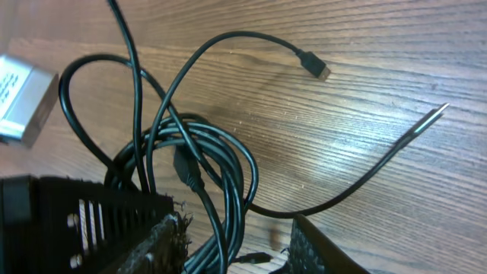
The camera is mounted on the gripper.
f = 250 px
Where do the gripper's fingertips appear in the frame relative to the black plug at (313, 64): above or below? In the frame, the gripper's fingertips are below the black plug at (313, 64).
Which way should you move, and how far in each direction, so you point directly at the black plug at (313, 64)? Approximately 2.8 inches to the right and 1.3 inches up.
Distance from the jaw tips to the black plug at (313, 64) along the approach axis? Still 7.3 inches.
